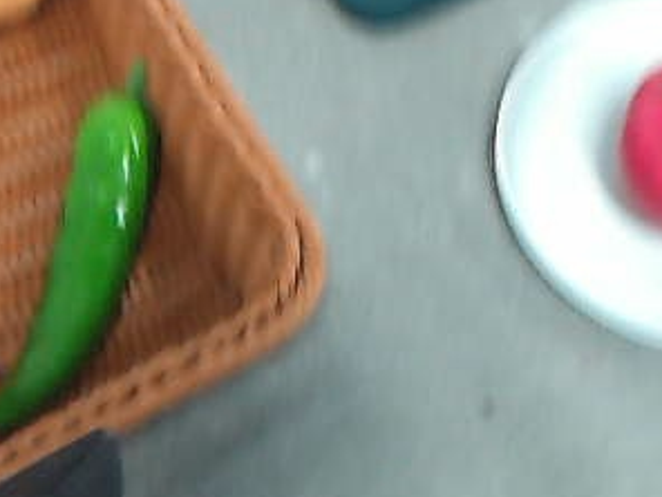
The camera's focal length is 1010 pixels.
1. Locate the wicker basket with one point.
(249, 231)
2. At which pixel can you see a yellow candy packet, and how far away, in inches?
yellow candy packet not visible
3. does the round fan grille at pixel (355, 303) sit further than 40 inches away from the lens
round fan grille not visible
4. i need the depth for the green pepper at pixel (92, 245)
Give it in inches. Number only.
16.0
